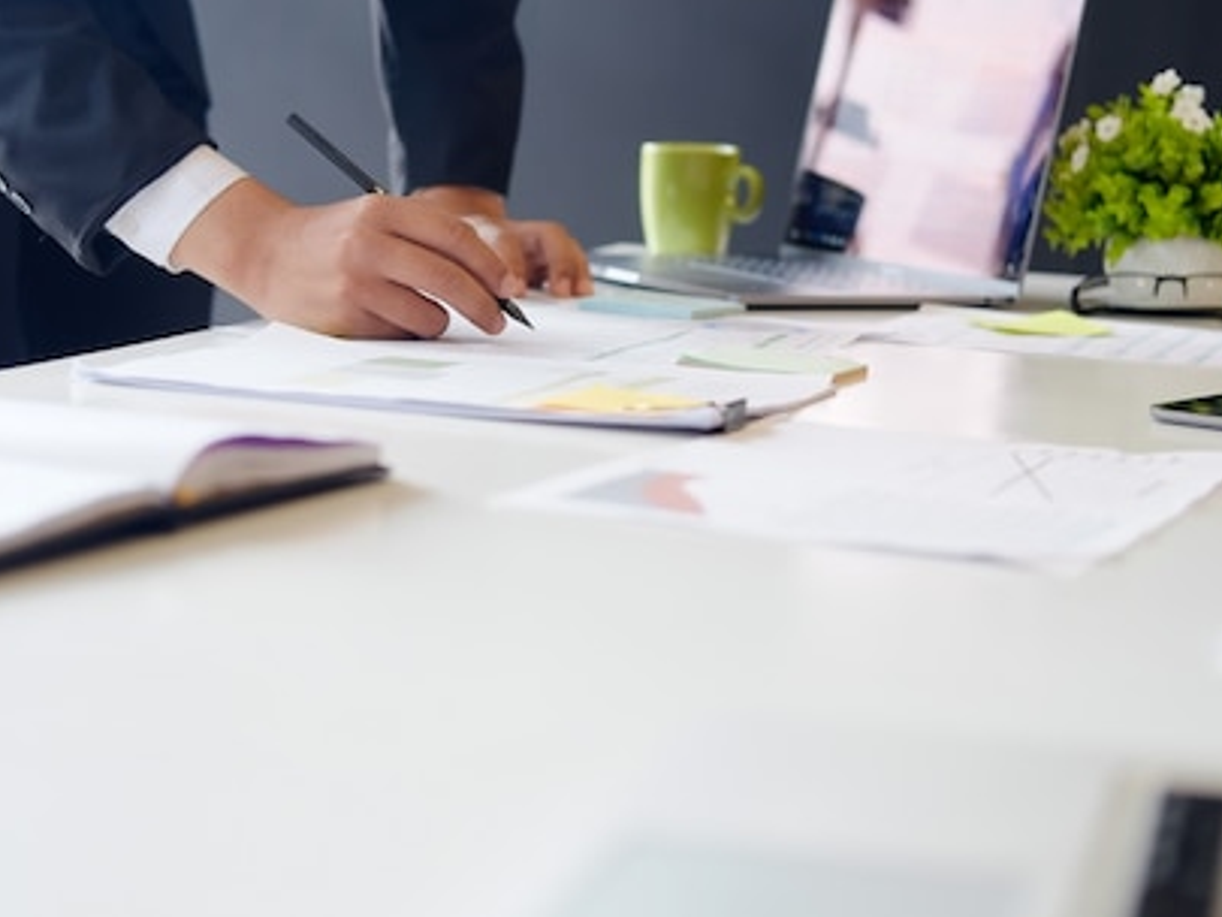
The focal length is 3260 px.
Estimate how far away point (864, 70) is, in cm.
205.1
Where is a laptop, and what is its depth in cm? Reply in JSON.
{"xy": [903, 155], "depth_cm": 199.6}
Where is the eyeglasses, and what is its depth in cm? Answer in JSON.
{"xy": [1172, 294], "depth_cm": 184.8}
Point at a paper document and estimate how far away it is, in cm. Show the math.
Position in the image: (493, 375)
Endpoints: (82, 363), (831, 381)
Size in the image = √((831 - 82)² + (381 - 363)²) = 749 px
Real size ≈ 32.9 cm
Distance from the camera = focal length · real size / size in the image = 3260 · 32.9 / 749 = 143.2 cm
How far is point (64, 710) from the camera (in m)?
0.990
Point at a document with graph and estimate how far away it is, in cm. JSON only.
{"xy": [900, 490], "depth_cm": 121.2}
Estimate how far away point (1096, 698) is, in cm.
101.4
